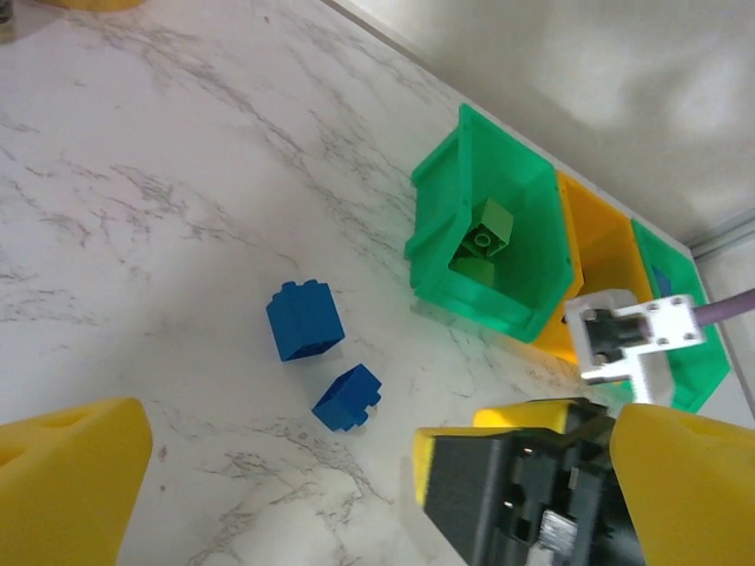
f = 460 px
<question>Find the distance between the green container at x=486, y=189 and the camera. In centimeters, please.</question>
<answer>46.7</answer>
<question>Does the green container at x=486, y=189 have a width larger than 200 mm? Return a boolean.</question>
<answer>False</answer>
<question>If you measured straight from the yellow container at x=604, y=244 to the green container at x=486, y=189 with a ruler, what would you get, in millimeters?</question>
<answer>156</answer>
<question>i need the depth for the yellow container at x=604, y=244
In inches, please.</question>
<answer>20.0</answer>
